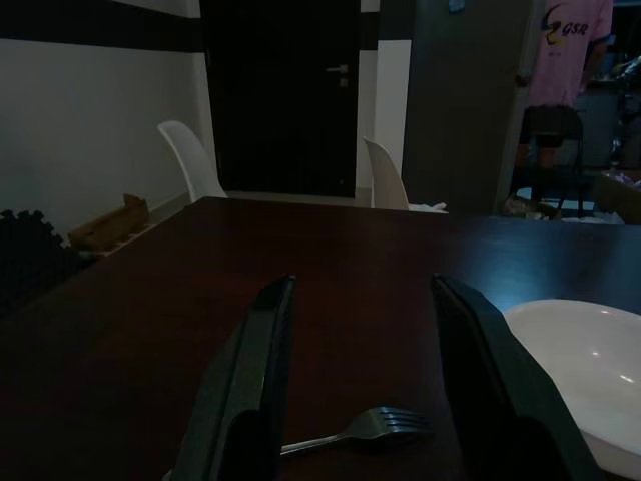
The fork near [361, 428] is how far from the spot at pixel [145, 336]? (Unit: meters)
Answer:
0.209
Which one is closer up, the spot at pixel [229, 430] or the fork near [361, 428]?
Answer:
spot at pixel [229, 430]
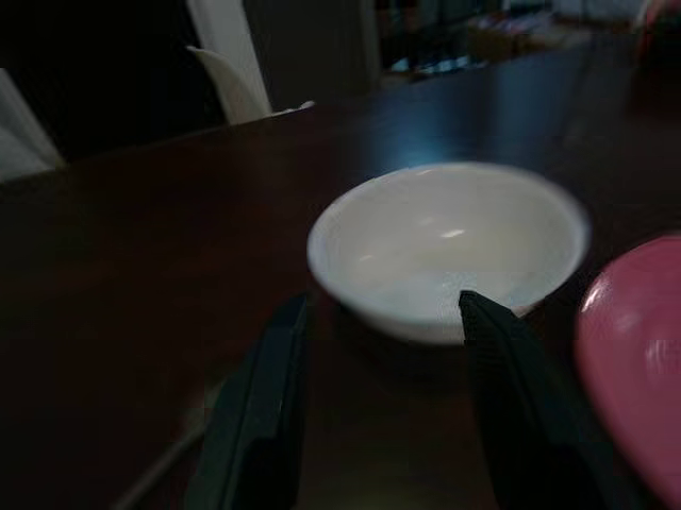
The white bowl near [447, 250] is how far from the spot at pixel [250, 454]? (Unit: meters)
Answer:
0.235
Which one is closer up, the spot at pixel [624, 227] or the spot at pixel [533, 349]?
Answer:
spot at pixel [533, 349]
